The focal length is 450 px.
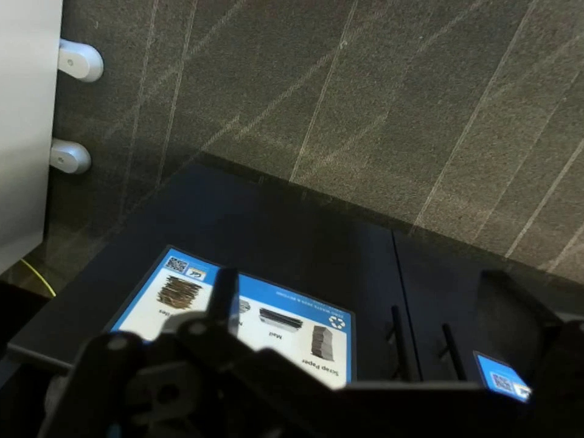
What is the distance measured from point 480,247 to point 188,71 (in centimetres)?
75.3

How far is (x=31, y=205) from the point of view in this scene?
1040 mm

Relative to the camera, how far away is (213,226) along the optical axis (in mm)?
744

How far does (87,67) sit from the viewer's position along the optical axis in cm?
93.6

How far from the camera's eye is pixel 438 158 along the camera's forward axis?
0.95m

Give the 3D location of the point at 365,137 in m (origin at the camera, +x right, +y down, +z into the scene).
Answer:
(0.154, -0.173, 0.952)

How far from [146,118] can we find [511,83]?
0.76m

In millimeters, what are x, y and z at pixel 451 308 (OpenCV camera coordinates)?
(268, 152, 763)

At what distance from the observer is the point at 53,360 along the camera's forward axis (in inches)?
16.77

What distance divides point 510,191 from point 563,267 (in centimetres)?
23.0

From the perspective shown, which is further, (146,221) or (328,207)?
(328,207)

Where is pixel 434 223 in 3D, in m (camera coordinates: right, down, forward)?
(0.318, 0.010, 1.015)

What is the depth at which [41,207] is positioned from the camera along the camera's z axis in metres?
1.09

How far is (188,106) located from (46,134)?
1.120 feet

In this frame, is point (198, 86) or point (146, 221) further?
point (198, 86)

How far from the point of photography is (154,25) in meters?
0.91

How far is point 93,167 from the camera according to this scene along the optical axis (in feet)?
3.50

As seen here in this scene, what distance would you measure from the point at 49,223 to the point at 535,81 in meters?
1.17

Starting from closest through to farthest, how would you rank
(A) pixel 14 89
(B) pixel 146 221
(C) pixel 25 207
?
1. (B) pixel 146 221
2. (A) pixel 14 89
3. (C) pixel 25 207

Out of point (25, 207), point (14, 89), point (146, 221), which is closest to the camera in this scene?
point (146, 221)

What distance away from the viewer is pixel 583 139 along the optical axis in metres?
0.90

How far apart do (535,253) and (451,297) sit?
0.34m

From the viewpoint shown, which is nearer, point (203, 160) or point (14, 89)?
point (14, 89)
